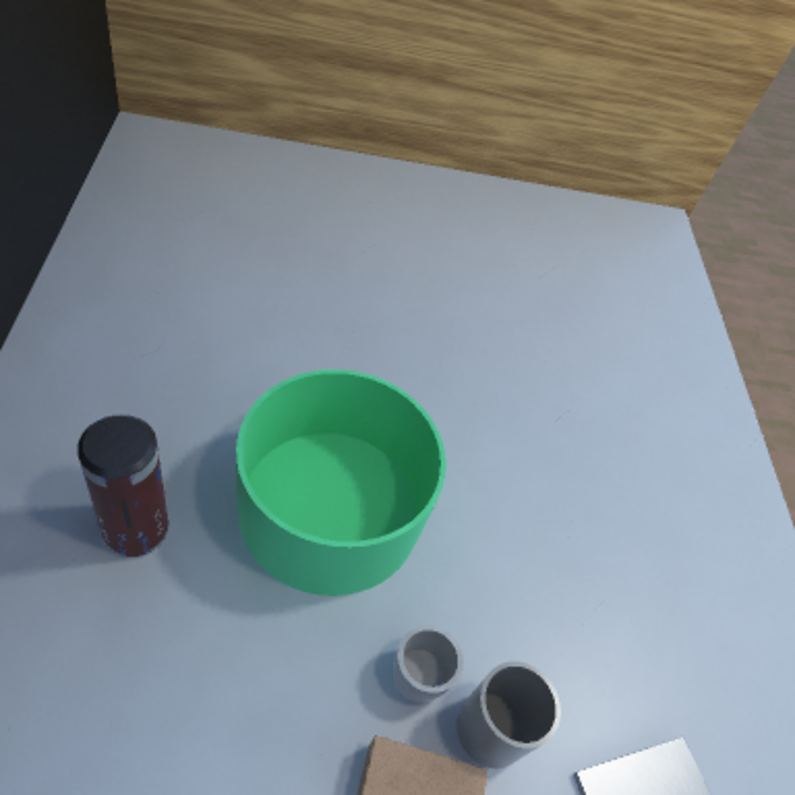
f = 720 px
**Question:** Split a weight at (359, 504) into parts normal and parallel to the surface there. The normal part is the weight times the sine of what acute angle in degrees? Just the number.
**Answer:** 90

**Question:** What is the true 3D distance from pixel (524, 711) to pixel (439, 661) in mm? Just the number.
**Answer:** 74

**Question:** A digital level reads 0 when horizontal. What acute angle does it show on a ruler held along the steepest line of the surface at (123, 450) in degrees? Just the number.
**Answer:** 0

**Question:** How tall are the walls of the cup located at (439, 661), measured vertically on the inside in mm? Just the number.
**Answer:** 36

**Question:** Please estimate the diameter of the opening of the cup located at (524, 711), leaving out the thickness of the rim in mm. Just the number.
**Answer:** 51

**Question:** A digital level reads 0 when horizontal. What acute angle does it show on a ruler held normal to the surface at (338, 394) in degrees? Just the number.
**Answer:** 1

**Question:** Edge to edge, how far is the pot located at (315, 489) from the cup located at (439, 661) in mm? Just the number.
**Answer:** 54

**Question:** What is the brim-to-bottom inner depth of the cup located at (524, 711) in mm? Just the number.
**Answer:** 68

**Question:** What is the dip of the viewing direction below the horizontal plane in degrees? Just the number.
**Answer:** 51

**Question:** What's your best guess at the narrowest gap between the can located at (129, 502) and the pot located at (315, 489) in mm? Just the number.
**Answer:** 56

